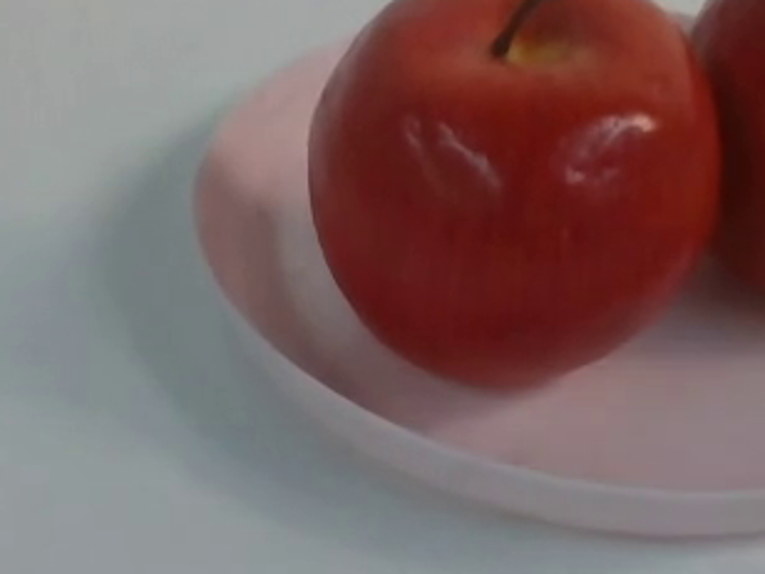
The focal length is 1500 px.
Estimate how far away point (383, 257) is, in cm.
28.2
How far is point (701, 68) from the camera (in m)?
0.289
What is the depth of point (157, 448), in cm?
30.6
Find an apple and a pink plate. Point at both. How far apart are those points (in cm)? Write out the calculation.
Apple: pixel (515, 160), depth ≈ 26.4 cm
Pink plate: pixel (746, 416), depth ≈ 30.7 cm
Difference across the image ≈ 7.2 cm
Depth difference = 30.7 - 26.4 = 4.3 cm
Distance = √(difference across the image² + depth difference²) = √(7.2² + 4.3²) = 8.4 cm
